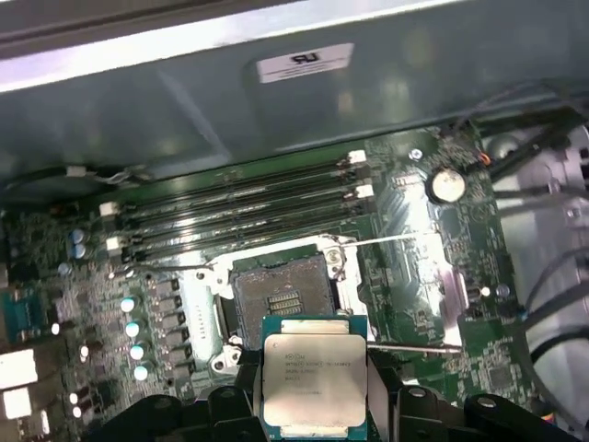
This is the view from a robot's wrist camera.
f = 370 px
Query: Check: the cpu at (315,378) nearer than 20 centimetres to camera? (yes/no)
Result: yes
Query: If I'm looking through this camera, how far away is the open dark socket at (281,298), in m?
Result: 0.222 metres
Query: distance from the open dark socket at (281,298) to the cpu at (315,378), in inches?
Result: 2.9 inches
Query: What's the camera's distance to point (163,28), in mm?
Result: 79 millimetres
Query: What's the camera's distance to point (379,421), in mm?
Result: 127 millimetres
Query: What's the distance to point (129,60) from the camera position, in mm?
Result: 79 millimetres
